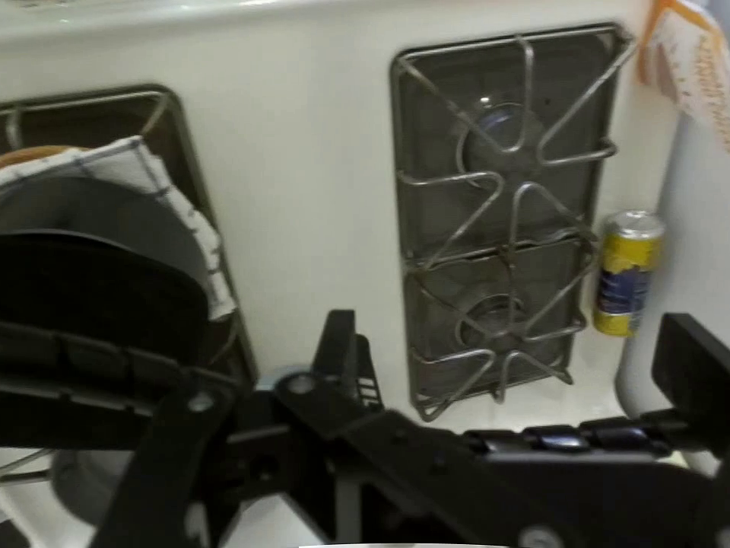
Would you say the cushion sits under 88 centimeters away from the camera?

I can't answer that: there isn't a cushion in the photo.

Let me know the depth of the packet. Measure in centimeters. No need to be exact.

39 centimeters

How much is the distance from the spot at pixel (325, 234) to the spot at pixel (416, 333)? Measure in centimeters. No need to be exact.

17 centimeters

